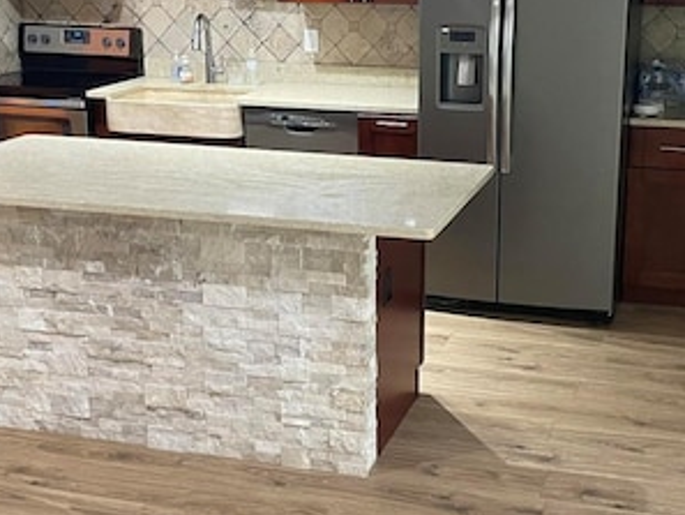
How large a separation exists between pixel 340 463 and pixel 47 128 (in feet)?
9.66

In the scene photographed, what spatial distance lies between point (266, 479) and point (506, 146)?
1870mm

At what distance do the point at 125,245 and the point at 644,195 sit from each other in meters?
2.39

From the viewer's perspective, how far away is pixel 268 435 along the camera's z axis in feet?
11.3

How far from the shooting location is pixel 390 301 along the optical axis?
3511 mm

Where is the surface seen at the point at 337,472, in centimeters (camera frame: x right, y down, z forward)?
(-1, 68, 341)

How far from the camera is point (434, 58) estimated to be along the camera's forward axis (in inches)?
180

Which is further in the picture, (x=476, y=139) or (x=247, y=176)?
(x=476, y=139)

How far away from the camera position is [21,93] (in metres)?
5.57

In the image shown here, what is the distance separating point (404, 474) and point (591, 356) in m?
1.26

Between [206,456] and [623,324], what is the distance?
6.65 ft

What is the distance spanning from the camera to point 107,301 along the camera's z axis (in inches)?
139

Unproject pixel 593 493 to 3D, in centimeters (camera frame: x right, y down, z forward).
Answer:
(77, 72, 326)

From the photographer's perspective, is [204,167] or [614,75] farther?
[614,75]

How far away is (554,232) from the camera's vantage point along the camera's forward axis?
4566mm

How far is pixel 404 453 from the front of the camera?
3.52 metres

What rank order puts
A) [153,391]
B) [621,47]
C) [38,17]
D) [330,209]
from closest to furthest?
[330,209] → [153,391] → [621,47] → [38,17]

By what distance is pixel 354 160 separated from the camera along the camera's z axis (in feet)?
12.0

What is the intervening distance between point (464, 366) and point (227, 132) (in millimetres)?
1755

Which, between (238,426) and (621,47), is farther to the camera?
(621,47)

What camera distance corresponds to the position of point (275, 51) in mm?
5672

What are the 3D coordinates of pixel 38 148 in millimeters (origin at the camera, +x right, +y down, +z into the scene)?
(-1113, -400, 3939)

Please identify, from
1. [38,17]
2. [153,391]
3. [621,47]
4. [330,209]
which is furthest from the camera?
[38,17]
